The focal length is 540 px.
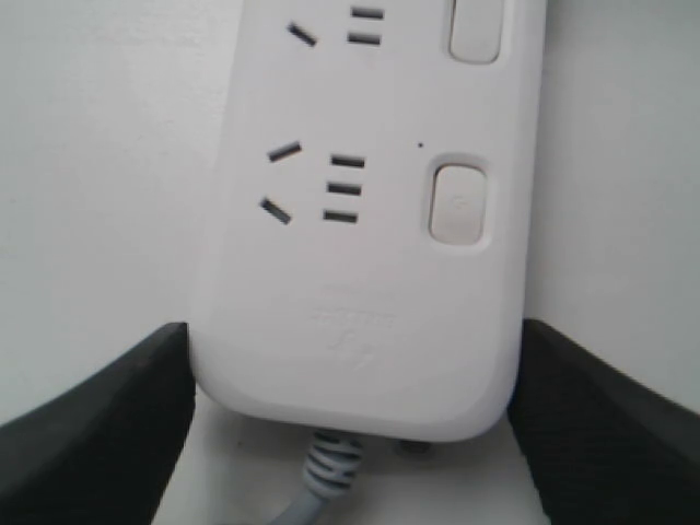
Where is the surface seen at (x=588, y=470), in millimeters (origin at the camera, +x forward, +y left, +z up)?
(67, -30, -29)

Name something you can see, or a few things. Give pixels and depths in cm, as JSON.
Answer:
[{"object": "power strip", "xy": [362, 284], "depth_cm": 10.5}]

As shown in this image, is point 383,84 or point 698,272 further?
point 698,272

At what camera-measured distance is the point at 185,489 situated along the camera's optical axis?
0.285ft

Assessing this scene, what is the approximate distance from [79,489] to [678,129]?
0.162 metres

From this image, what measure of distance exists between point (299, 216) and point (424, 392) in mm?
42

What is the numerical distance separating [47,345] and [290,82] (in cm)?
9.4

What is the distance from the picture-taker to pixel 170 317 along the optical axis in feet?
0.467

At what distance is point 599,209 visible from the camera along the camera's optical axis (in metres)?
0.147

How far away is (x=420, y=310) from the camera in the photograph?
10.5cm

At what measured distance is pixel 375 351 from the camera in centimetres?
10.3

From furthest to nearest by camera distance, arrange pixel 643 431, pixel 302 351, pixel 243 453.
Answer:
1. pixel 243 453
2. pixel 302 351
3. pixel 643 431

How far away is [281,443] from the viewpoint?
5.38 inches

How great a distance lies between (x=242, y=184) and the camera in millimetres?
109

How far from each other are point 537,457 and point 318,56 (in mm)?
86

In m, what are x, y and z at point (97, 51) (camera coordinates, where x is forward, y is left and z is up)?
(0.154, 0.071, 0.053)

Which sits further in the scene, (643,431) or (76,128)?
(76,128)

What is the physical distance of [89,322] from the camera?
142 mm
